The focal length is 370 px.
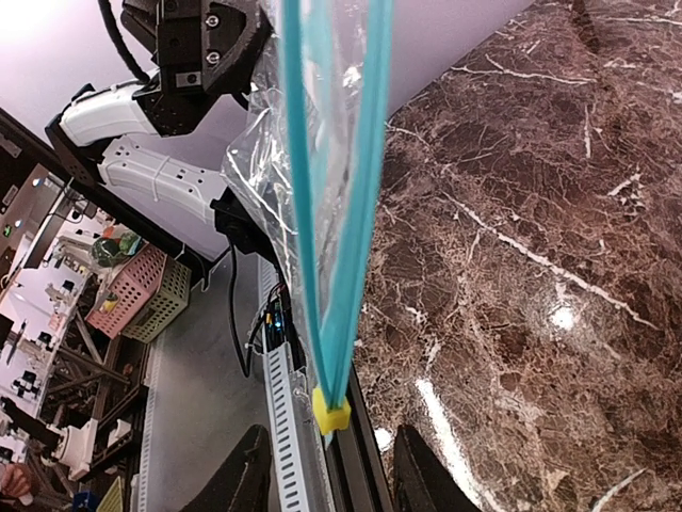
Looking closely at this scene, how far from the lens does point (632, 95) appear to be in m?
0.277

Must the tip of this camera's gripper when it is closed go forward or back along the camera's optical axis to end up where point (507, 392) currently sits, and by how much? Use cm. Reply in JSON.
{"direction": "forward", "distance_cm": 14.9}

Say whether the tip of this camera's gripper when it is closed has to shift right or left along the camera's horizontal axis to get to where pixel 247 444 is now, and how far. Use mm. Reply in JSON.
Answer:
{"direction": "left", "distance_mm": 21}

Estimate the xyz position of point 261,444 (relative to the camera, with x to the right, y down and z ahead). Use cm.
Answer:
(-1.7, 4.7, 8.3)

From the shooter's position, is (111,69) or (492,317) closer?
(492,317)

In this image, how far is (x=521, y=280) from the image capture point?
0.937 ft

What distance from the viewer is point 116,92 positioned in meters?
0.326

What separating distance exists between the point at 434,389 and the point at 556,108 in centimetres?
34.4

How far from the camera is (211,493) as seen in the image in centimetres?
6.0

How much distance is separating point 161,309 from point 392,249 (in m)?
0.558

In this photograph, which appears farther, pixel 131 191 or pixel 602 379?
pixel 131 191

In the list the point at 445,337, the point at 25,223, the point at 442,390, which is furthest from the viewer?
the point at 25,223

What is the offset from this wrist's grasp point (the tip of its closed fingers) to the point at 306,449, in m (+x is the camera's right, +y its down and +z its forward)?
(-0.025, 0.145, 0.244)

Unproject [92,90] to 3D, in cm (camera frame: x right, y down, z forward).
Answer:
(-33.0, -23.0, 39.4)

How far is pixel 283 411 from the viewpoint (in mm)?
390

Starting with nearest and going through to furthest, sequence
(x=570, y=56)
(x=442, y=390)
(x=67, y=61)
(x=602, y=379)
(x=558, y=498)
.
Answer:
(x=558, y=498)
(x=602, y=379)
(x=442, y=390)
(x=570, y=56)
(x=67, y=61)

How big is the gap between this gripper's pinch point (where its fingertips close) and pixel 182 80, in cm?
20.9

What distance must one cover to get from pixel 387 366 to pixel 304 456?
128 mm

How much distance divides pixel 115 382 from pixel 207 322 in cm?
310.3

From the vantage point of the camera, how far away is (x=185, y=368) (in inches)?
24.00

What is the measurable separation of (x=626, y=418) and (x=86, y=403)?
378.6cm

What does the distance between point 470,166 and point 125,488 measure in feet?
2.645

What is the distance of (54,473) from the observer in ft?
6.269

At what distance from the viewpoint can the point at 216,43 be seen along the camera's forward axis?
16.7cm

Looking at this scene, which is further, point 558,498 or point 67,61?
point 67,61

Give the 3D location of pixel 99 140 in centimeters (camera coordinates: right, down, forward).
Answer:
(-31.4, -15.8, 41.1)

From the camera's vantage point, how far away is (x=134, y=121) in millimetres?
332
